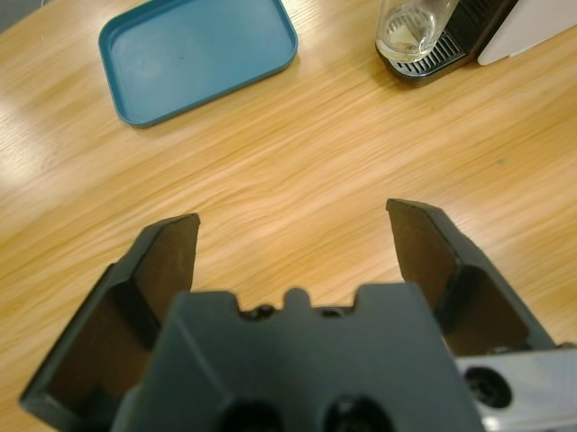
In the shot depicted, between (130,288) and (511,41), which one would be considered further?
(511,41)

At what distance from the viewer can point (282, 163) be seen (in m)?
0.31

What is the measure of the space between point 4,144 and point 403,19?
511 mm

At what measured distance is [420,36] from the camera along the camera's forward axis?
257 mm

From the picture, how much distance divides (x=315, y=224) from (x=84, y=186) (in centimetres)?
29.1

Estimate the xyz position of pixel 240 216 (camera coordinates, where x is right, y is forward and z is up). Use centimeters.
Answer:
(-6.3, 30.9, 2.0)

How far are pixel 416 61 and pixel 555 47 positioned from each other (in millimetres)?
182

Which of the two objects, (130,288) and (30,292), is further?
(30,292)

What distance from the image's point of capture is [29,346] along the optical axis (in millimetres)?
311

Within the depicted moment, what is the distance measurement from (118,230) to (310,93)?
0.927 ft

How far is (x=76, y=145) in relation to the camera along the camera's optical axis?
33.8cm

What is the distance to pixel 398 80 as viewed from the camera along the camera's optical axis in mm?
312

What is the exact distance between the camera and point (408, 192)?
294mm

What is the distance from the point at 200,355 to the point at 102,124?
0.40 m

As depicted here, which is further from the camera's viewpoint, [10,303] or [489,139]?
[10,303]

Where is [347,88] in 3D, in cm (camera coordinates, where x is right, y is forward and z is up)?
(6.3, 31.7, 17.2)

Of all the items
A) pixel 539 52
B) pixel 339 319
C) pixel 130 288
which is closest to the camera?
pixel 339 319

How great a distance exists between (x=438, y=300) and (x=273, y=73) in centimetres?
32.8

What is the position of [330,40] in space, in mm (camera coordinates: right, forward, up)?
(44, 327, 238)

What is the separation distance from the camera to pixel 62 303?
1.029 ft

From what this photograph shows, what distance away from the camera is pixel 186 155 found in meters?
0.32

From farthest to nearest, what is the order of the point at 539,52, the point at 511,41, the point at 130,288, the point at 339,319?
the point at 539,52 → the point at 511,41 → the point at 130,288 → the point at 339,319

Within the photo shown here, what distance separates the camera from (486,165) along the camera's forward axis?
29.0 cm
